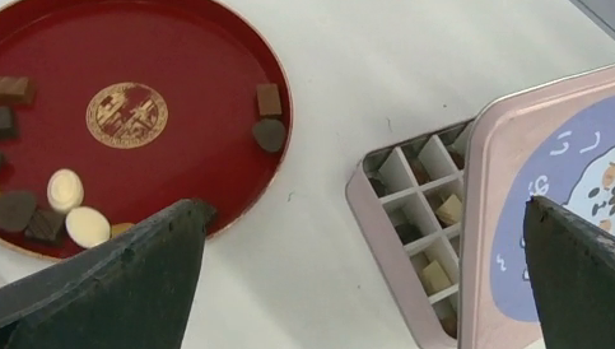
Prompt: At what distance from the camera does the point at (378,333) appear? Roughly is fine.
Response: The camera is 19 inches from the point at (378,333).

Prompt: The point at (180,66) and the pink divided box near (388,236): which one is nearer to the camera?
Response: I'd say the pink divided box near (388,236).

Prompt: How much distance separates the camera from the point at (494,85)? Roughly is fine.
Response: It's about 25 inches away.

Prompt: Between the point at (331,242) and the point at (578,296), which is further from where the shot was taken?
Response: The point at (331,242) is further.

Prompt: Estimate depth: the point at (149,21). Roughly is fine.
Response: 23 inches from the camera.

